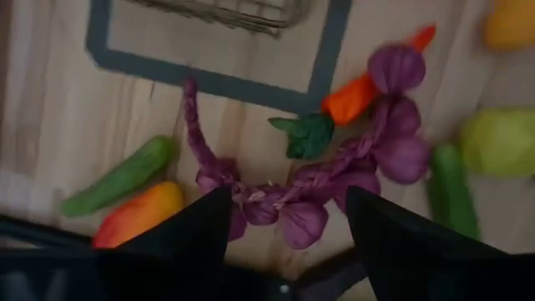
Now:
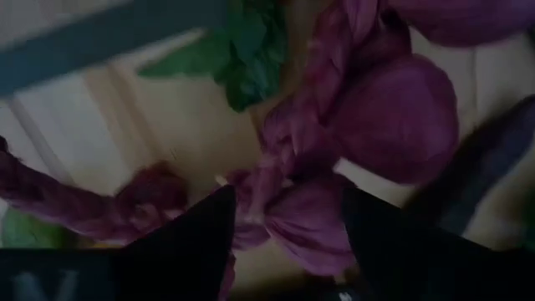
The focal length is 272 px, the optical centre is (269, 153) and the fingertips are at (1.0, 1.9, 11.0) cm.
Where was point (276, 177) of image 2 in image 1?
[298, 192]
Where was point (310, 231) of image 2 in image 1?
[303, 219]
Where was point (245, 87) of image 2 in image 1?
[297, 148]
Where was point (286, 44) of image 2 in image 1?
[328, 142]
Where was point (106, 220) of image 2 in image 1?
[214, 170]
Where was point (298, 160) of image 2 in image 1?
[312, 189]
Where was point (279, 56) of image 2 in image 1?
[323, 146]
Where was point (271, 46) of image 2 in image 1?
[322, 140]
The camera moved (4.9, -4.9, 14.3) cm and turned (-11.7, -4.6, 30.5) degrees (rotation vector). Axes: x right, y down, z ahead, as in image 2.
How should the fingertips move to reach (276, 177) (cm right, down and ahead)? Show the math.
In image 1: (298, 192)
Lens distortion: small
Corrected for the turn = (298, 192) rotated by (11.7, 4.6, -30.5) degrees = (321, 113)
Parallax in y = 113 - 177 = -64 px
Pixels from centre = 113 - 153 = -40 px
Depth = (focal length * move down - pixels from centre * move ahead) / parallax = (272 * (-4.9) - (-40) * 14.3) / (-64) = (-1332.8 - (-572)) / (-64) = -760.8 / (-64) = 11.9 cm
Right of the camera = (x - centre x) * depth / focal length = (276 - 269) * 11.9 / 272 = 0.3 cm
Down from the camera = (y - centre y) * depth / focal length = (177 - 153) * 11.9 / 272 = 1.1 cm
Offset = (right, down, depth) - fingertips = (0.3, 1.1, 11.9) - (1.0, 1.9, 11.0) = (-0.7, -0.8, 0.9) cm
Between the fingers? maybe
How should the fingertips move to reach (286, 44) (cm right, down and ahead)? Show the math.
In image 1: (328, 142)
Lens distortion: small
Corrected for the turn = (328, 142) rotated by (11.7, 4.6, -30.5) degrees = (324, 50)
Parallax in x = 324 - 286 = 38 px
Pixels from centre = 324 - 269 = 55 px
Depth = (focal length * move right - pixels from centre * move ahead) / parallax = (272 * 4.9 - 55 * 14.3) / 38 = (1332.8 - 786.5) / 38 = 546.3 / 38 = 14.4 cm
Right of the camera = (x - centre x) * depth / focal length = (286 - 269) * 14.4 / 272 = 0.9 cm
Down from the camera = (y - centre y) * depth / focal length = (44 - 153) * 14.4 / 272 = -5.8 cm
Offset = (right, down, depth) - fingertips = (0.9, -5.8, 14.4) - (1.0, 1.9, 11.0) = (-0.1, -7.7, 3.4) cm
Between the fingers? no
